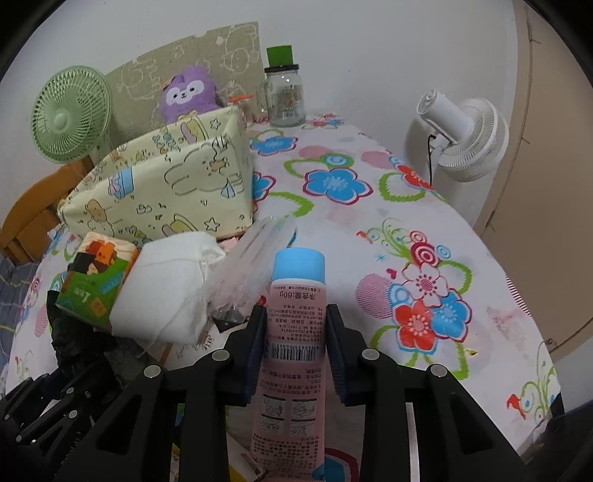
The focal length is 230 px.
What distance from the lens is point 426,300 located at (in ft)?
0.490

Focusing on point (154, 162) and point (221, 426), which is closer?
point (221, 426)

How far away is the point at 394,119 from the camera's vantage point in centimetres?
58.4

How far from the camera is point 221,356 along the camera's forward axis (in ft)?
0.233

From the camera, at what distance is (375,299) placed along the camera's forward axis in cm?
15.6

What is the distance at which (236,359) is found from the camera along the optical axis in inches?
2.86

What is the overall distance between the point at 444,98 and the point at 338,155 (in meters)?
0.426

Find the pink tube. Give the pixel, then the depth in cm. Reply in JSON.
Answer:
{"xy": [293, 334], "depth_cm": 9.5}

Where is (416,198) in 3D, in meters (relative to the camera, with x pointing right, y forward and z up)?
(0.141, 0.233, 0.064)

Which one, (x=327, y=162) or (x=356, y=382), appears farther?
(x=327, y=162)

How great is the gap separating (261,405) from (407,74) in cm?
80.3

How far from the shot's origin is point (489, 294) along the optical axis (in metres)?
0.141

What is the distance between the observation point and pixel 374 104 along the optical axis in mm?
541

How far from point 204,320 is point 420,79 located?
0.821 m

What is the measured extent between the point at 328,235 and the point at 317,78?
1.705ft

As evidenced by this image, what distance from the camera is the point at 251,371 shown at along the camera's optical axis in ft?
0.237

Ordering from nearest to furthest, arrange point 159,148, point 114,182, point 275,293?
1. point 275,293
2. point 114,182
3. point 159,148

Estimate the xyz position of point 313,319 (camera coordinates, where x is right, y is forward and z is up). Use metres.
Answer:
(0.008, 0.099, -0.029)
